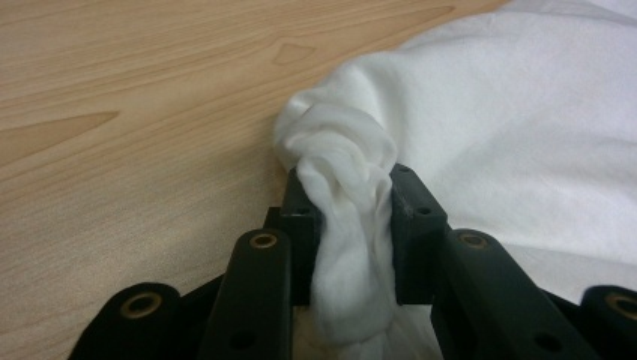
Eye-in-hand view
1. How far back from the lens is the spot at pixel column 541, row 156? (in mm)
122
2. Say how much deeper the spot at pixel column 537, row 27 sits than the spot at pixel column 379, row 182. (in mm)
74
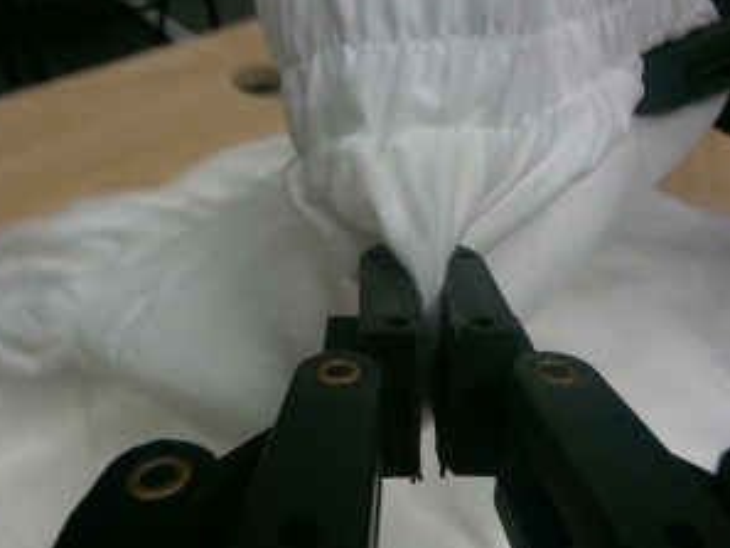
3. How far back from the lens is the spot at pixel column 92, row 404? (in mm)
232
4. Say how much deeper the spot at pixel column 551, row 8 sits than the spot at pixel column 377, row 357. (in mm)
57
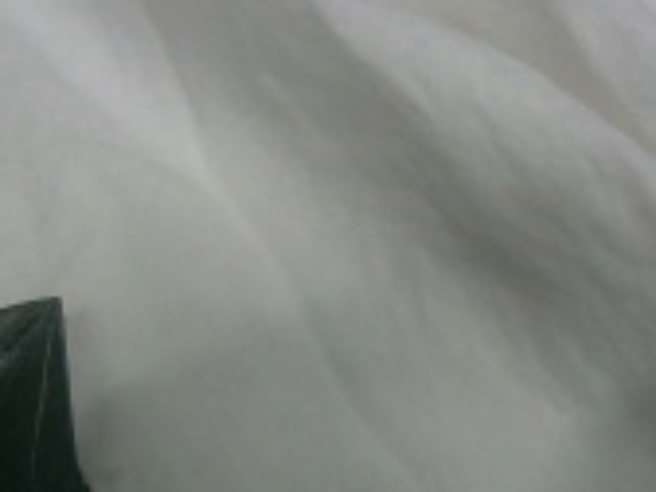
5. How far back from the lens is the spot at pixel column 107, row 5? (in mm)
166
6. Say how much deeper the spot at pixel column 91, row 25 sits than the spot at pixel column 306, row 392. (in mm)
30
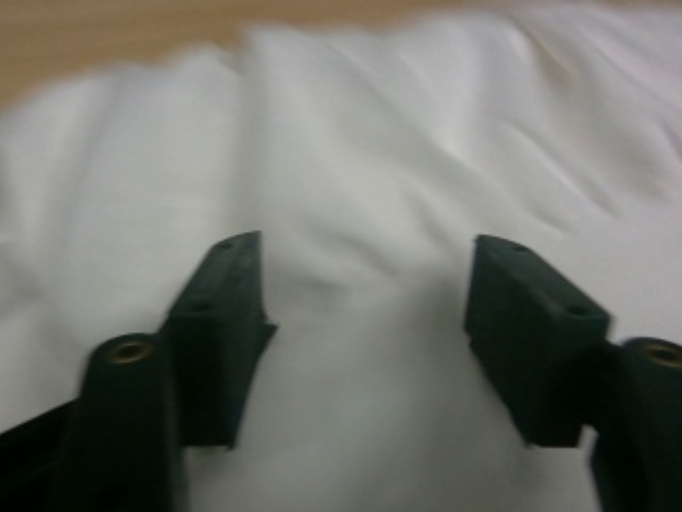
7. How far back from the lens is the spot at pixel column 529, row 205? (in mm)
197
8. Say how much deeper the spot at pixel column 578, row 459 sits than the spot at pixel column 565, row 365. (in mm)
46
